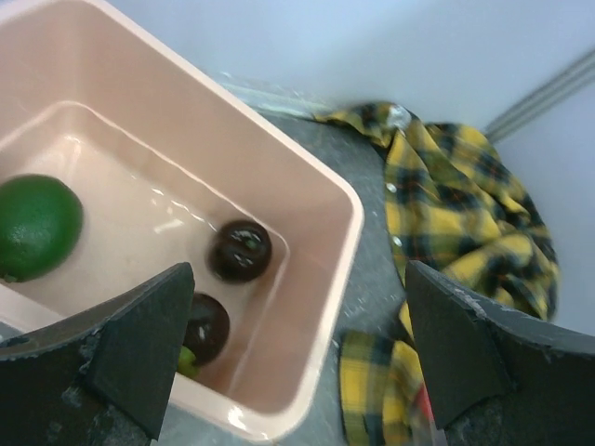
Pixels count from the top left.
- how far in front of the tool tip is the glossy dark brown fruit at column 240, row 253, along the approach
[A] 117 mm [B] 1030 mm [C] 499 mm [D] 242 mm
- A
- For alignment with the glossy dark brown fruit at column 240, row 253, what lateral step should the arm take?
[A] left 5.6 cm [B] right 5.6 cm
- A
